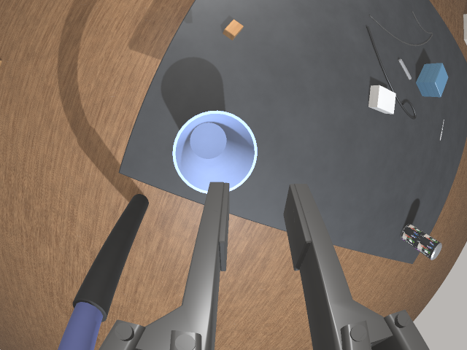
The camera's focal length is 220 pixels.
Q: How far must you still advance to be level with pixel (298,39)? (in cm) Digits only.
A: 31.2
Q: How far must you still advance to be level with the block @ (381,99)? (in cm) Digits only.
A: 29.5
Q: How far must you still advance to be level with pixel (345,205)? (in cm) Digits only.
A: 24.1
